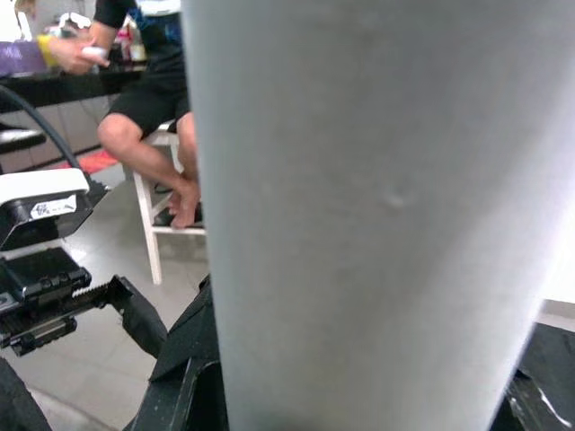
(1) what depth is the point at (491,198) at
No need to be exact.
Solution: 4 centimeters.
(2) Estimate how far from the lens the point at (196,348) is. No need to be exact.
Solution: Roughly 7 centimeters.
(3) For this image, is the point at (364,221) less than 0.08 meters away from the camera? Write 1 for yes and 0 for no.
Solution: 1
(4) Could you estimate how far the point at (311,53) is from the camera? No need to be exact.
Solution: Roughly 4 centimeters from the viewpoint.
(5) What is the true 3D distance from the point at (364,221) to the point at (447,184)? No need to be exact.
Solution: Roughly 1 centimeter.
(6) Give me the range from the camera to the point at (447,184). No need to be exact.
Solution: It's roughly 4 centimeters from the lens.
